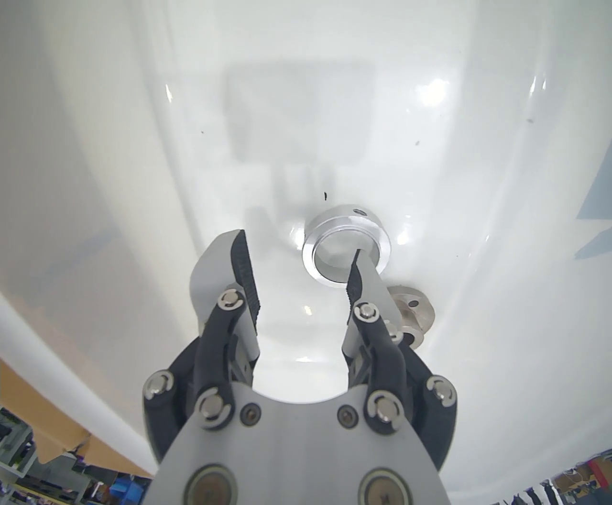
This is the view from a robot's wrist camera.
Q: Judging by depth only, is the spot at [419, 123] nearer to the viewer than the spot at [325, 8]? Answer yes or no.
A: No
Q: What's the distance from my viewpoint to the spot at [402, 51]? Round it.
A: About 9 cm
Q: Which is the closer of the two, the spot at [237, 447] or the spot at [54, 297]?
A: The spot at [237, 447]
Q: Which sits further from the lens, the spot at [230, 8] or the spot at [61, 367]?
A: The spot at [230, 8]
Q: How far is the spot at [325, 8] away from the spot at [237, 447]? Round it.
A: About 15 cm
